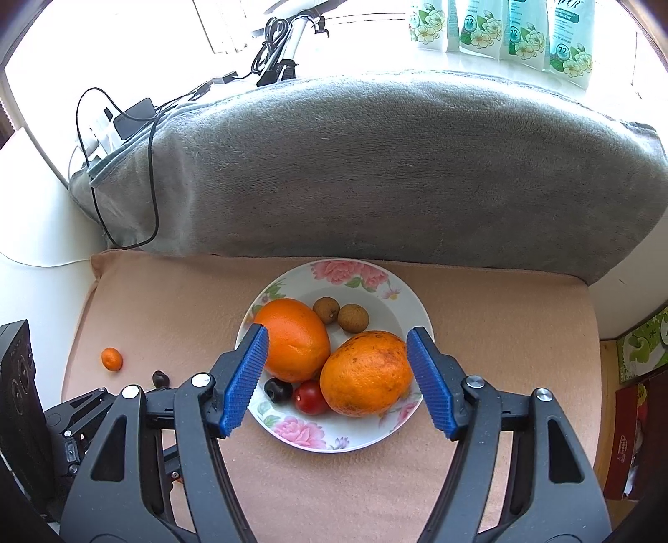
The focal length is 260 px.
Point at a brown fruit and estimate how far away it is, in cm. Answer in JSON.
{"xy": [353, 317], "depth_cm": 22.3}
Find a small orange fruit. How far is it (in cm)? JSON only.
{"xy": [297, 334], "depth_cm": 18.9}
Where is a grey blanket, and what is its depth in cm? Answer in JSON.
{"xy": [434, 168], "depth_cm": 14.9}
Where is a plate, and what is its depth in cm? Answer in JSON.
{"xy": [395, 310], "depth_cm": 22.7}
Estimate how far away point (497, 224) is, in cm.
17.6
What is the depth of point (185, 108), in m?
0.162
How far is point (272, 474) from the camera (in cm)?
17.6
